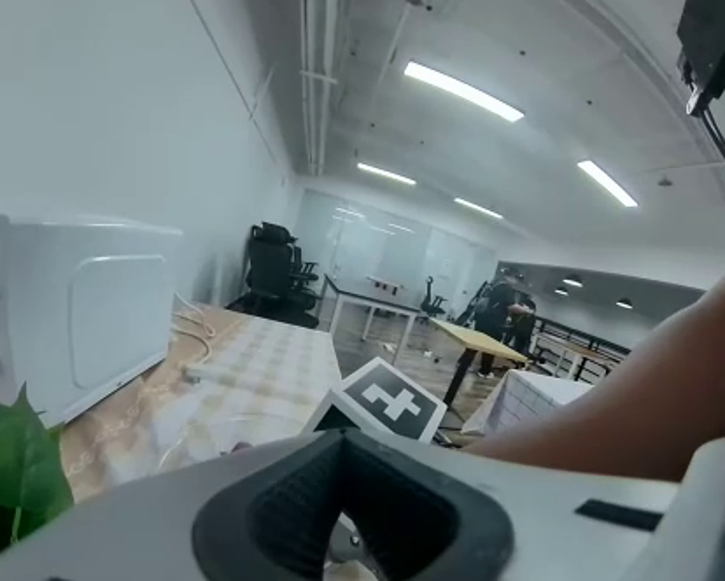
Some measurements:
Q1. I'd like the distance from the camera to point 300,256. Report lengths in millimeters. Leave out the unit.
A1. 5413

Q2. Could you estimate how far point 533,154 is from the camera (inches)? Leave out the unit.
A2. 153.1

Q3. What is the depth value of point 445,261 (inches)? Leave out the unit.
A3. 223.2

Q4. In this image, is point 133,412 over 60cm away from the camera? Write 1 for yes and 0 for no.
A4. 0

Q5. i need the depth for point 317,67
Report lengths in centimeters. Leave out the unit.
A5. 218.0

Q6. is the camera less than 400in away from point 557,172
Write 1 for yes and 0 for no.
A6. 1

